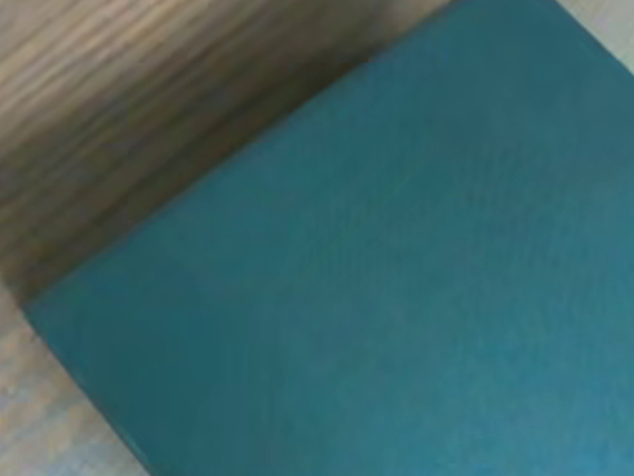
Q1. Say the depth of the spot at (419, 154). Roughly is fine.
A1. 26 cm.

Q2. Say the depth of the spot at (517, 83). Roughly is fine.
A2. 27 cm.

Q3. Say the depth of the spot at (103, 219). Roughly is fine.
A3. 31 cm.

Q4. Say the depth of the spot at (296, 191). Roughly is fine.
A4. 25 cm.

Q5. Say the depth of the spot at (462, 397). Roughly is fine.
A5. 25 cm.

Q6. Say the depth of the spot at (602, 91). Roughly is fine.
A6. 28 cm.

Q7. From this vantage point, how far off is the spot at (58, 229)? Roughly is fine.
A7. 31 cm.

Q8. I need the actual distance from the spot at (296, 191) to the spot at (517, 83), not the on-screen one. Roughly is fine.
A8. 8 cm.

